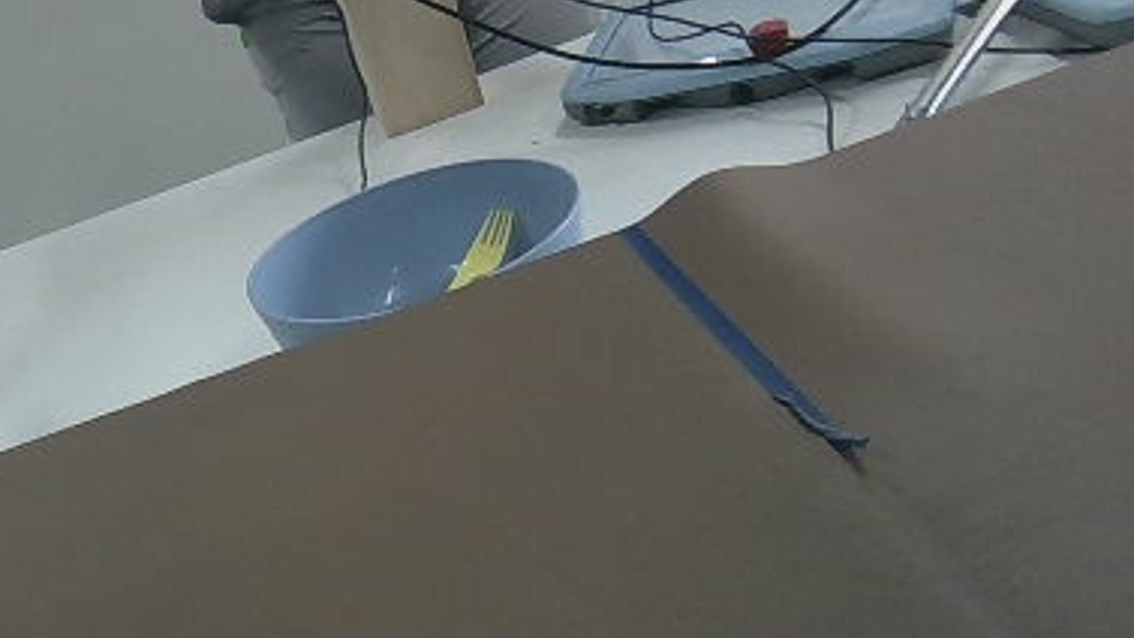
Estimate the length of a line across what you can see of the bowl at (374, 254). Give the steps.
Real size ≈ 19.6 cm
Opposite edges: (251, 295), (576, 183)
Apparent size = √((576 - 251)² + (295 - 183)²) = 344 px
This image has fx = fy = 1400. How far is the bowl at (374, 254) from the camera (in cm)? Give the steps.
Distance from the camera = focal length · real size / apparent size = 1400 · 19.6 / 344 = 79.8 cm
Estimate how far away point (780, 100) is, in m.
1.032
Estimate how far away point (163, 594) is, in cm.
54.4
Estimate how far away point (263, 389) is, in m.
0.667
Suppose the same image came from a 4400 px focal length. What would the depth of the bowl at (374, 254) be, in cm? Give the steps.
Distance from the camera = focal length · real size / apparent size = 4400 · 19.6 / 344 = 250.7 cm
